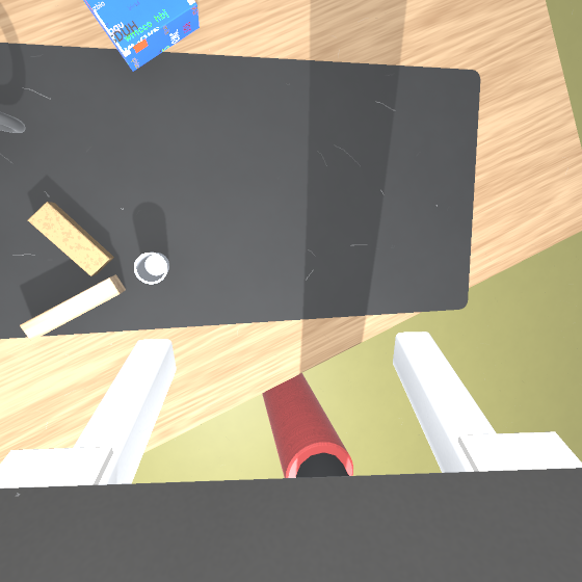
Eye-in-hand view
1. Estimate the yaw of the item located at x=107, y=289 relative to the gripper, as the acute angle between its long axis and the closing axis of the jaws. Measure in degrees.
~26 deg
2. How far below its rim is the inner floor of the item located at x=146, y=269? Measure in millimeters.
~35 millimetres
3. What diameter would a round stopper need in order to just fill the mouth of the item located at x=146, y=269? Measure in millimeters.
~28 millimetres
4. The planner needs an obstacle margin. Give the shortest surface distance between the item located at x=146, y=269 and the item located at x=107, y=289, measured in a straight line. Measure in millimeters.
~26 millimetres
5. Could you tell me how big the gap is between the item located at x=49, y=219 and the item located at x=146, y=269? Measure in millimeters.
~29 millimetres
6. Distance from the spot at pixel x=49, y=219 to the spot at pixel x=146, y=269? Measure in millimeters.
~103 millimetres
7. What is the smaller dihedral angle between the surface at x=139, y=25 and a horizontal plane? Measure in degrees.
~0 deg
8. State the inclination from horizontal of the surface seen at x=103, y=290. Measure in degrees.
~0 deg
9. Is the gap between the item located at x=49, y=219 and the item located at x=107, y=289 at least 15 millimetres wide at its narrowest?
no
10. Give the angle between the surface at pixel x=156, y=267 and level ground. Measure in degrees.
~0 deg
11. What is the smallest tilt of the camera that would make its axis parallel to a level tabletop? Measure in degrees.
~76 deg
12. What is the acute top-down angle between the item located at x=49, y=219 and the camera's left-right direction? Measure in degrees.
~47 deg
